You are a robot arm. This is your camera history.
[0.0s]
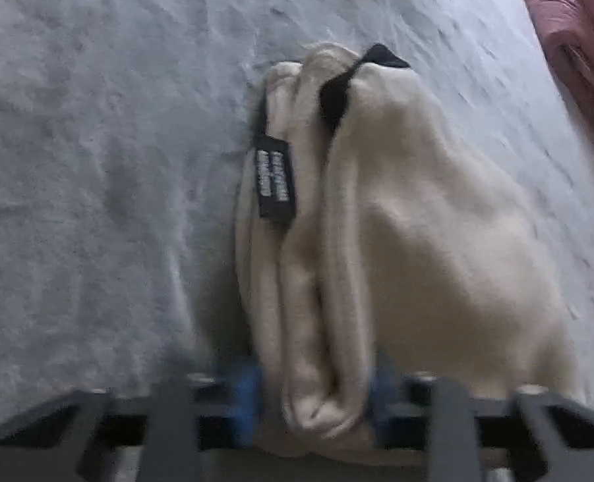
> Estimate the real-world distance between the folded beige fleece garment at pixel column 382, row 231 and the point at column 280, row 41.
Roughly 5.1 inches.
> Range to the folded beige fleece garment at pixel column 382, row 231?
I'd estimate 6.4 inches.
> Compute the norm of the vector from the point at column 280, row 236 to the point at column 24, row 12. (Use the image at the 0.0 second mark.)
Just about 4.8 inches.
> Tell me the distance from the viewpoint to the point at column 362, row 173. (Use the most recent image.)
Close to 6.7 inches.
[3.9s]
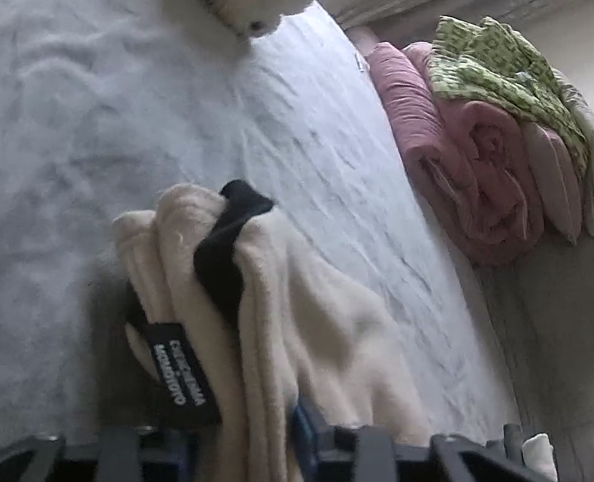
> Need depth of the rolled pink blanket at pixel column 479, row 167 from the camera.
41.5 inches from the camera.
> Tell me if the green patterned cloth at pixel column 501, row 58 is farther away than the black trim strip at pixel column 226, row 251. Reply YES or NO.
YES
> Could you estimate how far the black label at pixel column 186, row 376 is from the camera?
4.8 inches, roughly.
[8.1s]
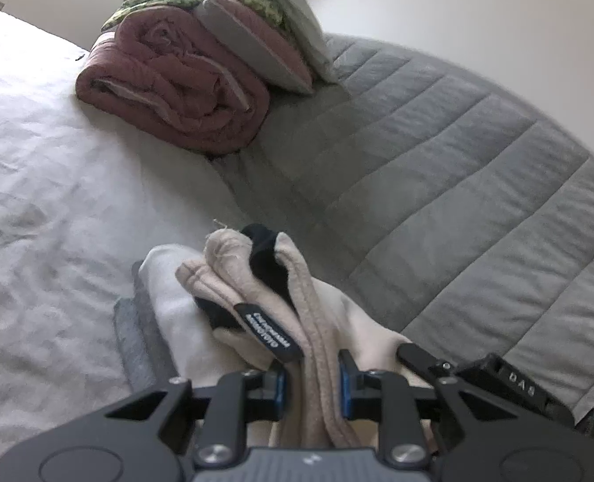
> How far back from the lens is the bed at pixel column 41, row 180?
Depth: 12.3 inches.
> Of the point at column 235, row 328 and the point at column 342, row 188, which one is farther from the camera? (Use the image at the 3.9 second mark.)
I'd go with the point at column 342, row 188.
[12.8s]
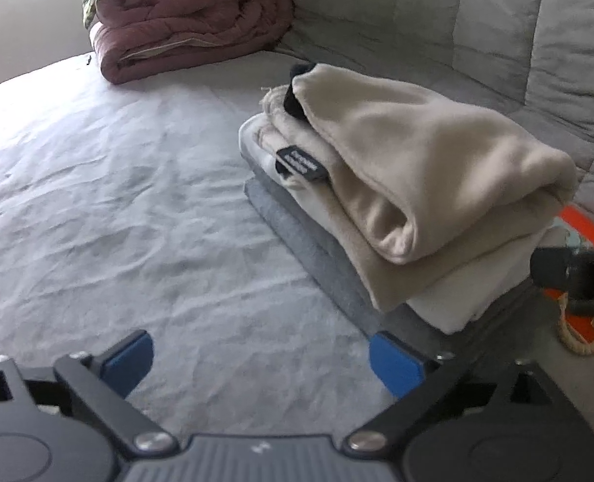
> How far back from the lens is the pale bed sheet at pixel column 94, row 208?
That's 14.1 inches.
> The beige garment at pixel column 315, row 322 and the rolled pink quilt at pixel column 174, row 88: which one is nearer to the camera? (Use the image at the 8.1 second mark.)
Should be the beige garment.
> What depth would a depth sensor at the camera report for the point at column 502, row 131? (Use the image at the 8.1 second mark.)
The camera is 23.1 inches from the point at column 502, row 131.
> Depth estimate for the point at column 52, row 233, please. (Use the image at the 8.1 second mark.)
Somewhere near 10.8 inches.
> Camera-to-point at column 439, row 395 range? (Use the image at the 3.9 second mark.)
The depth is 19.3 inches.
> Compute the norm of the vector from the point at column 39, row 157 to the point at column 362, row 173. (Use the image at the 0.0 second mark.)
It comes to 4.2 inches.
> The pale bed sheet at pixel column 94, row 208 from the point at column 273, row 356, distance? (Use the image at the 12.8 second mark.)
It comes to 10.5 inches.
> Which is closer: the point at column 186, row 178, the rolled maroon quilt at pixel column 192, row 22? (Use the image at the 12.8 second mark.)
The point at column 186, row 178 is nearer.
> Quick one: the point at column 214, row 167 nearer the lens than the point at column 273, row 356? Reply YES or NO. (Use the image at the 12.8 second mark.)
NO
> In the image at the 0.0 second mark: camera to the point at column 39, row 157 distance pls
I'd estimate 5.2 inches.
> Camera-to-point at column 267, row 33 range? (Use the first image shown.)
The point at column 267, row 33 sits about 9.2 inches away.
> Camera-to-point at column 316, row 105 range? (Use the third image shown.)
It's about 34.6 inches away.
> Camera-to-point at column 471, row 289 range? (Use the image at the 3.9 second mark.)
About 40.7 inches from the camera.
